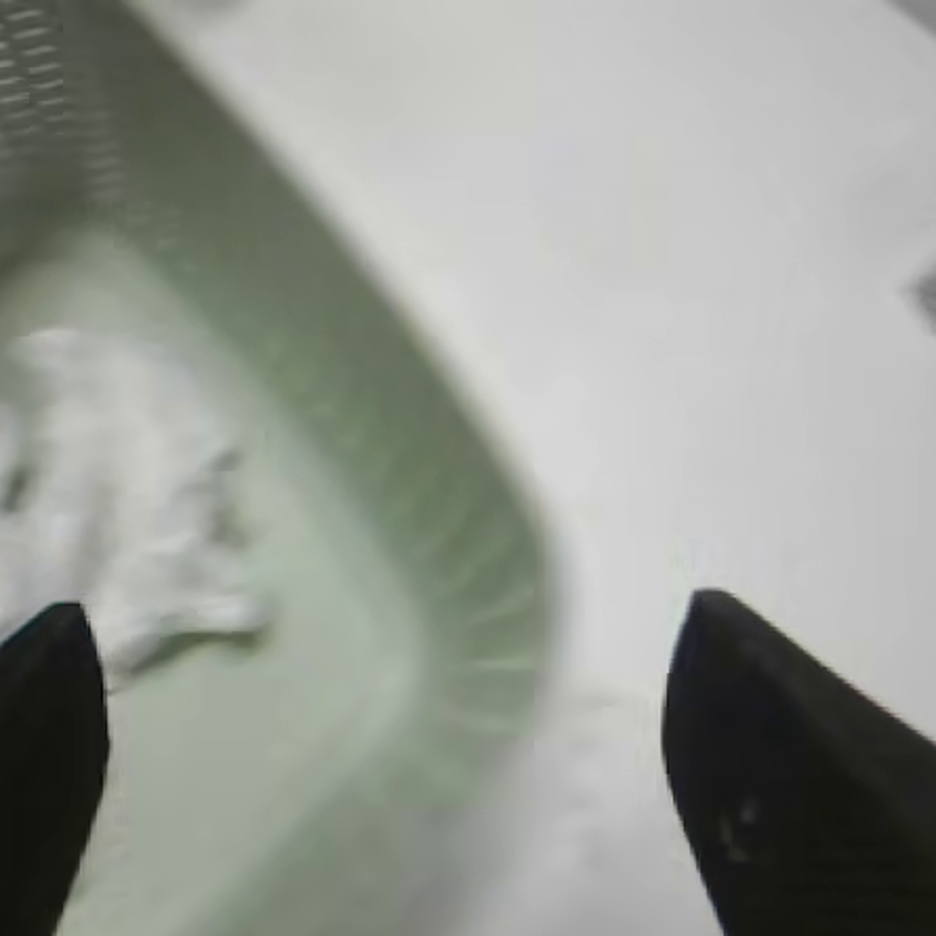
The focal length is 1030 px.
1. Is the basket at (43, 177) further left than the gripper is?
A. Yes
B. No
A. Yes
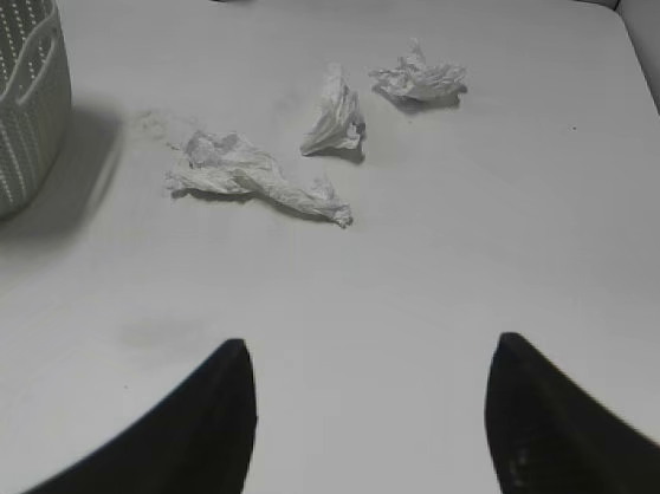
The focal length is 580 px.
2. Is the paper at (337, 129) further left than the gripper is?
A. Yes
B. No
A. Yes
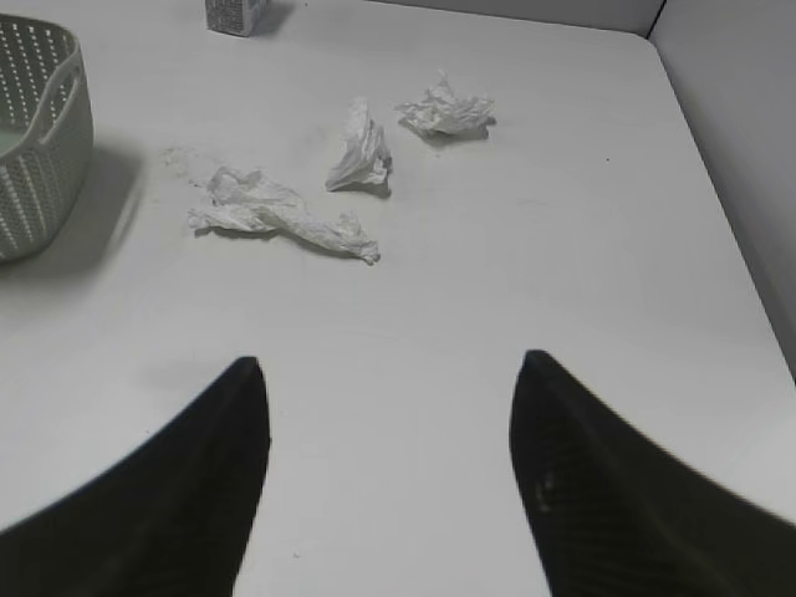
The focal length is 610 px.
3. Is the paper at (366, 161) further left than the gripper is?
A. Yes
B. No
A. Yes
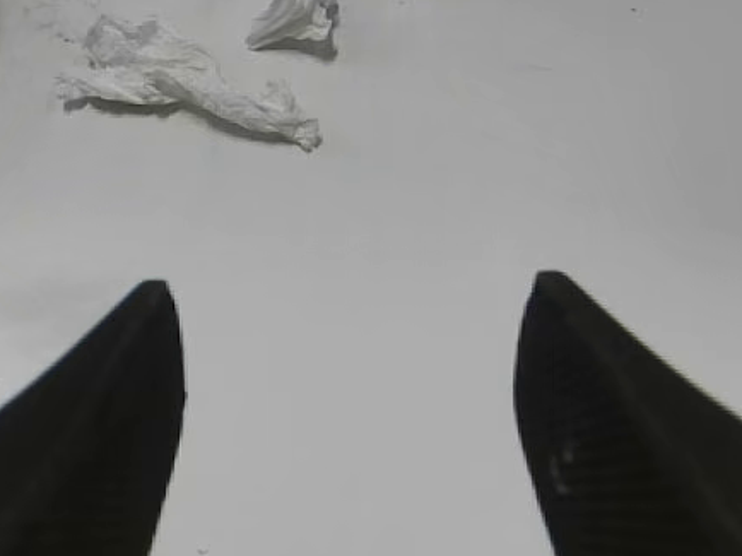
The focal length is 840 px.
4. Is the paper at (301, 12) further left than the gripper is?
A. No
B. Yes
B. Yes
